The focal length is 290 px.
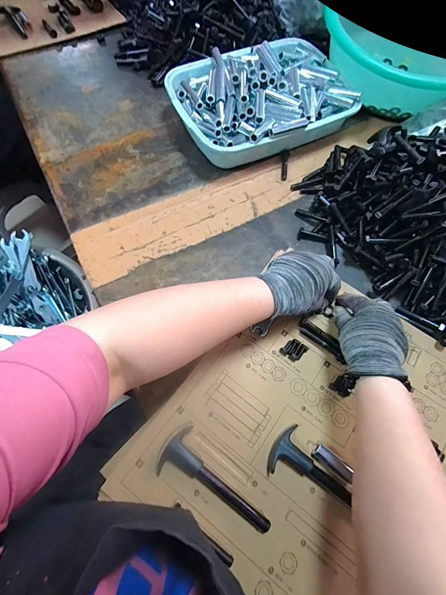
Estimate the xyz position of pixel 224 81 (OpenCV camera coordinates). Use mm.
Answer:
(2, -379, 515)

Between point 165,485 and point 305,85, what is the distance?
648mm

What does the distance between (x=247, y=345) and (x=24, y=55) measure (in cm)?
83.6

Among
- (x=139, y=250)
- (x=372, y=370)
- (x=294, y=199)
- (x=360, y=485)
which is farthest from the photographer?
(x=294, y=199)

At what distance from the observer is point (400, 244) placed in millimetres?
421

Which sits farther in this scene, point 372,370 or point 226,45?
point 226,45

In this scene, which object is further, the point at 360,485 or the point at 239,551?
the point at 239,551

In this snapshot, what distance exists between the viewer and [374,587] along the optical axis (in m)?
0.214

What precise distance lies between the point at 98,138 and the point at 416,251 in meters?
0.579

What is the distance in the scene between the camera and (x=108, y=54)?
2.261 ft

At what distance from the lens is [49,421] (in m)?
0.177

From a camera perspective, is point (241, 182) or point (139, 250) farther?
point (241, 182)

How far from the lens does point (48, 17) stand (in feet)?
2.359

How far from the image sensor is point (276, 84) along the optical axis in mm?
506

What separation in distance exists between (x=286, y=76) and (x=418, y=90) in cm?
24.8

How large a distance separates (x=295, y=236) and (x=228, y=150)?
0.582ft

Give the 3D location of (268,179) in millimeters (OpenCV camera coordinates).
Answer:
(80, -210, 524)

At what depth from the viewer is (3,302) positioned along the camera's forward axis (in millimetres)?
546

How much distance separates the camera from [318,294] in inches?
13.28

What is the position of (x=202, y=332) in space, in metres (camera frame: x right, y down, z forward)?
(-0.020, 0.033, 0.278)

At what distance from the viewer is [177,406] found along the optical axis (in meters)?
0.345

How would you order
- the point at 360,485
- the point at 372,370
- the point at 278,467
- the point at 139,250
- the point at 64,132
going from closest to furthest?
the point at 360,485
the point at 372,370
the point at 278,467
the point at 139,250
the point at 64,132
